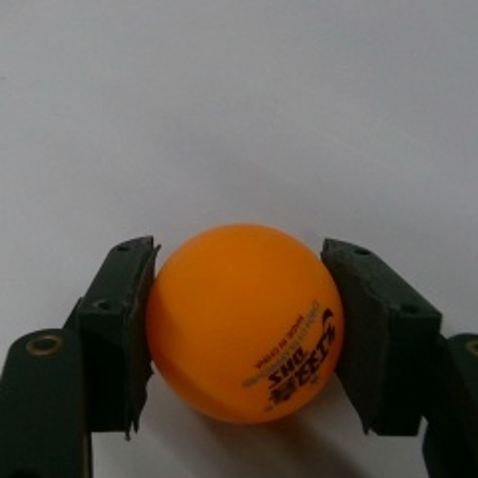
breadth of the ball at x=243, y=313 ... 3cm.
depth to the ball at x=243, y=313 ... 6cm.
